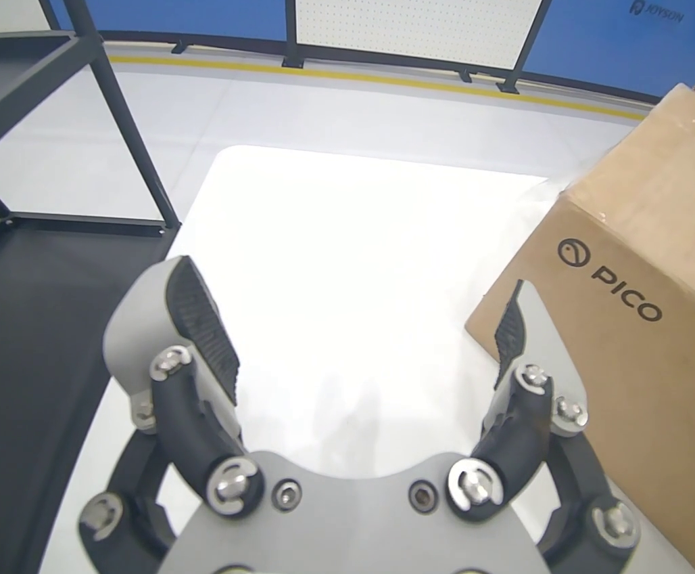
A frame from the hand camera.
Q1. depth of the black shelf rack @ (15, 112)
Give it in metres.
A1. ~0.296 m.

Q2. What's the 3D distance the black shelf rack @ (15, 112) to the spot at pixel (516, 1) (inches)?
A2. ~95.6 in.

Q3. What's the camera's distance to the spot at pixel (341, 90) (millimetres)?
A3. ~1818 mm.

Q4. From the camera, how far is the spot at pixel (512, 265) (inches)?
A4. ~8.6 in.

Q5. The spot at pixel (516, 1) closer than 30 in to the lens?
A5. Nope.

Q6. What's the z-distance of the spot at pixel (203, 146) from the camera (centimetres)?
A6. ~141.6 cm.

